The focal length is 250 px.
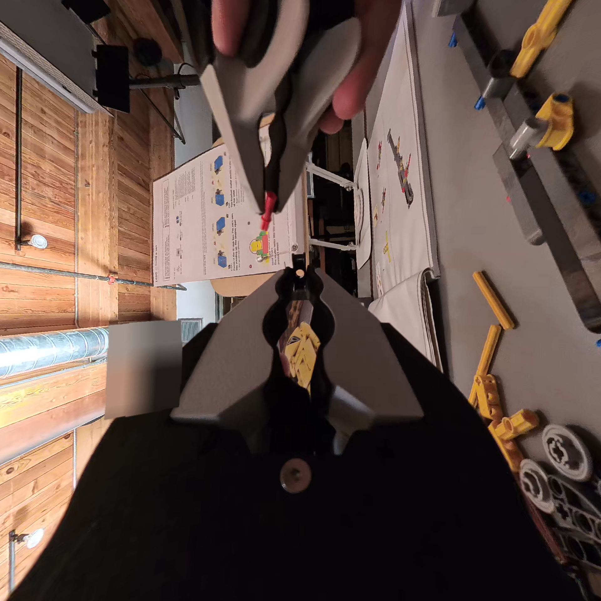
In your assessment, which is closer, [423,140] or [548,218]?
[548,218]

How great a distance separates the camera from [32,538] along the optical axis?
2.11 meters

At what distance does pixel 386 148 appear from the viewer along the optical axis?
1.055 ft

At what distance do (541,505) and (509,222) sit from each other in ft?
0.42

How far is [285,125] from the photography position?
0.13 meters

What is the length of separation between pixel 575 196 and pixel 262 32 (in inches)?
5.04

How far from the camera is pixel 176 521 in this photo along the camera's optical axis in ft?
0.14

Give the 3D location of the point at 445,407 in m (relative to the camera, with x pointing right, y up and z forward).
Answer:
(0.038, -0.028, 0.067)

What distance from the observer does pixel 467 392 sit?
0.17 metres

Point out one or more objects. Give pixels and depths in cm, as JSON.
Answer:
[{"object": "long grey beam assembly", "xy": [536, 182], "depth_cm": 10.3}, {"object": "table", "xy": [481, 247], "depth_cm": 14.9}, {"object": "small black connector", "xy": [298, 265], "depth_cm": 14.3}, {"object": "red pin", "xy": [267, 214], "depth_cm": 13.0}]

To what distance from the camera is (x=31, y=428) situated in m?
1.80

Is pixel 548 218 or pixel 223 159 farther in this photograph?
pixel 223 159

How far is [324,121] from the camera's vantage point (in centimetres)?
12.7

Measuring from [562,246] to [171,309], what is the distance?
452.2cm

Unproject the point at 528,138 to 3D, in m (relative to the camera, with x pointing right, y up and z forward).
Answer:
(0.083, 0.059, 0.092)

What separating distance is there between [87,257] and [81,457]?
2.19 meters

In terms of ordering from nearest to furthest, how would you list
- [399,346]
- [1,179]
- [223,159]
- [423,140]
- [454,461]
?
[454,461], [399,346], [423,140], [223,159], [1,179]

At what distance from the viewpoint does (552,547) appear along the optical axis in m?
0.10
